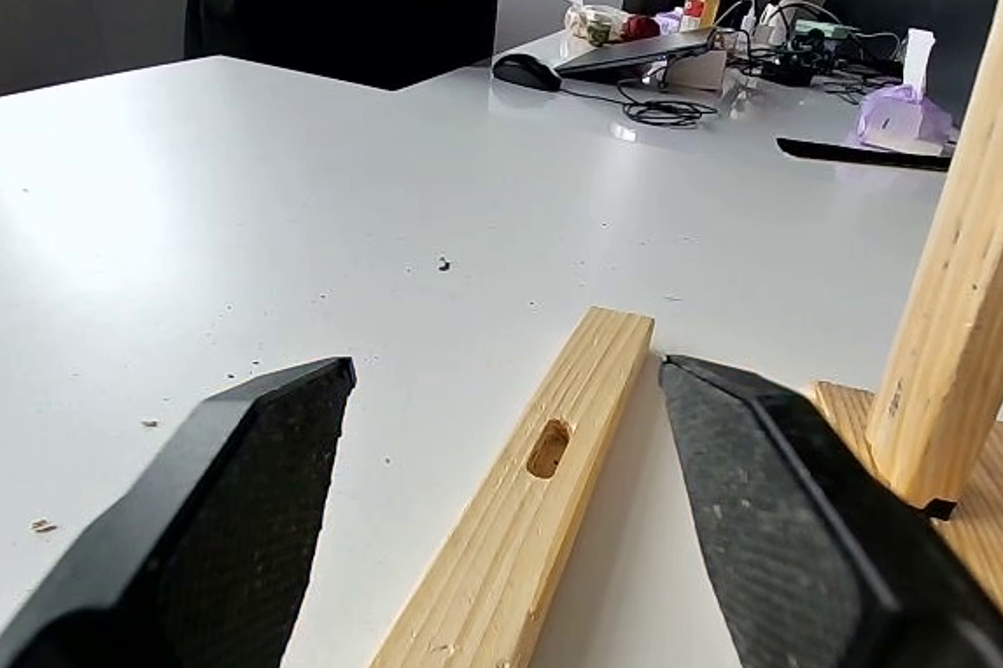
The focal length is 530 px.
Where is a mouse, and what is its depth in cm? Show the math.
Pixel: (519, 69)
Edge pixels: (495, 62), (560, 78)
Size in the image = √((560 − 495)² + (78 − 62)²) = 67 px
Physical size ≈ 10.0 cm
Depth = focal length × physical size / size in the image = 530 × 10.0 / 67 = 79.1 cm
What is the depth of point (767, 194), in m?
0.500
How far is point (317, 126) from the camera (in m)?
0.512
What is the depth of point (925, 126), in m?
0.689
